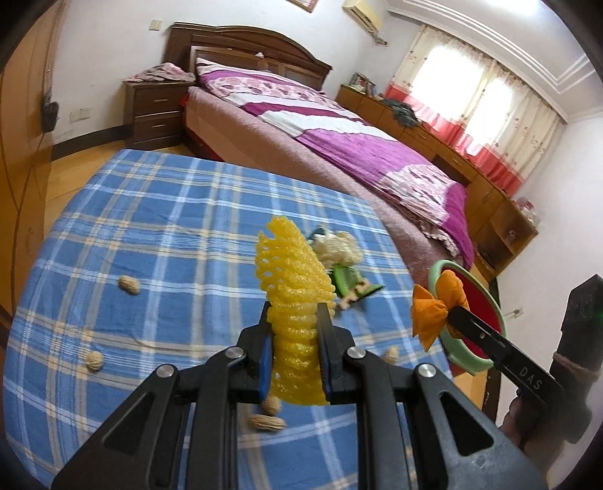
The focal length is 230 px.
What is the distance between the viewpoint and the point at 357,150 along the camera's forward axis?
0.938m

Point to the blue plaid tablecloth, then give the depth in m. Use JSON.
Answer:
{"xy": [150, 210], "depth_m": 0.267}

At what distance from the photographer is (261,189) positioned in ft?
1.305

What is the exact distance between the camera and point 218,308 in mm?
219

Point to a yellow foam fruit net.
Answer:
(296, 286)

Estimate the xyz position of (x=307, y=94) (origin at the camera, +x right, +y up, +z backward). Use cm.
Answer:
(8.6, 151.9, -190.0)

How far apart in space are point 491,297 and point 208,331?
57.0 cm

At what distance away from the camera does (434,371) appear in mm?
61

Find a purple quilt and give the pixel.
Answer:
(358,143)

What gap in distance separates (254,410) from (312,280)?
14.0cm

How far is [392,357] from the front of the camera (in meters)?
0.235

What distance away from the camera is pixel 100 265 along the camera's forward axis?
0.186 m

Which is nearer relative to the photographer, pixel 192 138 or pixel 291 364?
pixel 291 364

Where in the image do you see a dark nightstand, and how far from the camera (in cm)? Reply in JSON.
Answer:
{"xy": [158, 112], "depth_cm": 115.9}

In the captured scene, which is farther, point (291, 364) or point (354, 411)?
point (354, 411)

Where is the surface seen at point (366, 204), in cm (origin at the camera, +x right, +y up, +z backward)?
(15.9, 10.5, -52.2)

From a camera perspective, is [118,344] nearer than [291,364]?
No

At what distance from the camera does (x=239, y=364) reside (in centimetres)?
7.2

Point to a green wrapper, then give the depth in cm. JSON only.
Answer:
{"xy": [343, 280], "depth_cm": 29.7}

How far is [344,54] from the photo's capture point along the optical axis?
2340mm

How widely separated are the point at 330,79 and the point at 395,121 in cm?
107.7

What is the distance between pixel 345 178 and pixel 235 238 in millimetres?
672
